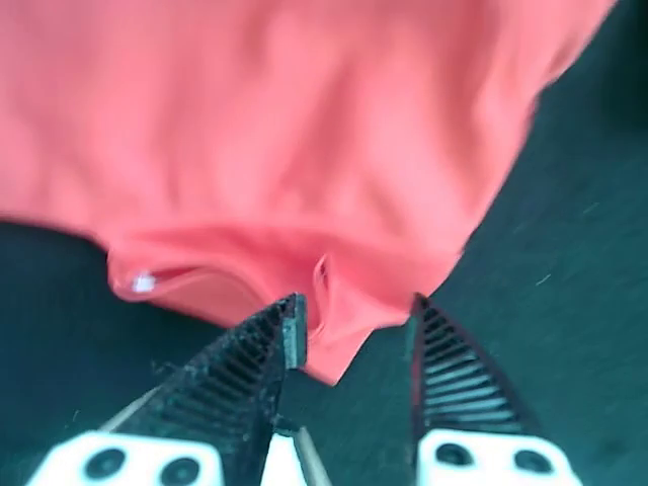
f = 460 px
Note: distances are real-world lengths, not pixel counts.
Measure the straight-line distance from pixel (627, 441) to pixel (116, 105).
about 11.5 inches
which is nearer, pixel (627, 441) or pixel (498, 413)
pixel (498, 413)
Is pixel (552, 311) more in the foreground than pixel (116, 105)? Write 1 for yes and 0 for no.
0
